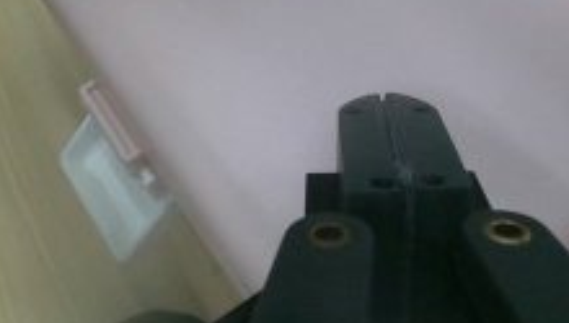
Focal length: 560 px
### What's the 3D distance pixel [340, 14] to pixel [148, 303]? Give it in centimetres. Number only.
19.5

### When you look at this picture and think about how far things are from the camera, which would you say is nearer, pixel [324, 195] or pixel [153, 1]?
pixel [324, 195]

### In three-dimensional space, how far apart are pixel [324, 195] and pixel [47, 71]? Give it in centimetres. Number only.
30.4

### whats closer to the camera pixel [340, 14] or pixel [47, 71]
pixel [340, 14]

